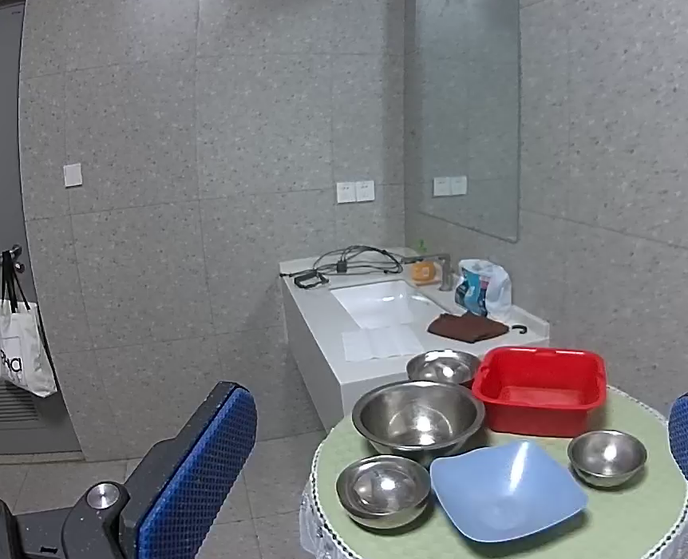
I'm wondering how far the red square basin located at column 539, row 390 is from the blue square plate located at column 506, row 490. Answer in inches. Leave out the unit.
15.2

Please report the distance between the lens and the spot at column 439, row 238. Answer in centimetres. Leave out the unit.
182.8

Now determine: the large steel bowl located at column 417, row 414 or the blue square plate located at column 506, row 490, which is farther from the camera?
large steel bowl

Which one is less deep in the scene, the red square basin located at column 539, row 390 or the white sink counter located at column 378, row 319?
red square basin

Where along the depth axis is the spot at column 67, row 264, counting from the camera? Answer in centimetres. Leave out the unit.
198.9

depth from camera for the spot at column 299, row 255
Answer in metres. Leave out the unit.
2.174

